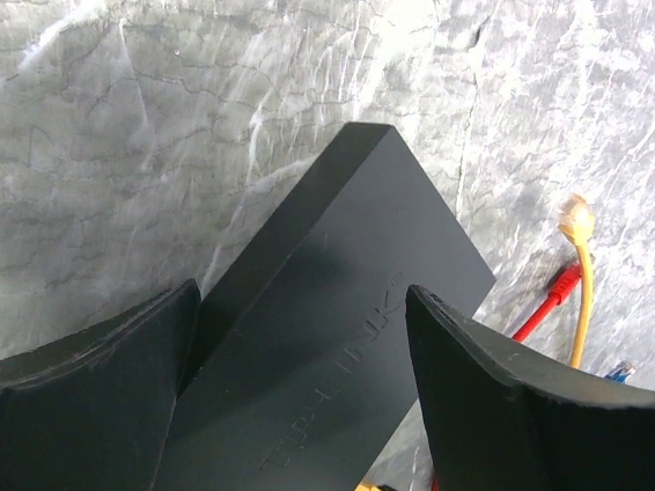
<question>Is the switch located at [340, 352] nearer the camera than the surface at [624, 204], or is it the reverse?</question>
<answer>switch located at [340, 352]</answer>
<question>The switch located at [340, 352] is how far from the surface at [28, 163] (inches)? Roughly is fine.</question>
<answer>4</answer>
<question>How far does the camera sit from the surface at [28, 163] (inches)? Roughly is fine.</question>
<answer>5</answer>
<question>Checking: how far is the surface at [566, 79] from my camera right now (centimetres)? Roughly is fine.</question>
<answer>24</answer>
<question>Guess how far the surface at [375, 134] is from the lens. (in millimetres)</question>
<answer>152</answer>
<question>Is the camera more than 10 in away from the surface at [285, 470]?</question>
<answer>no</answer>
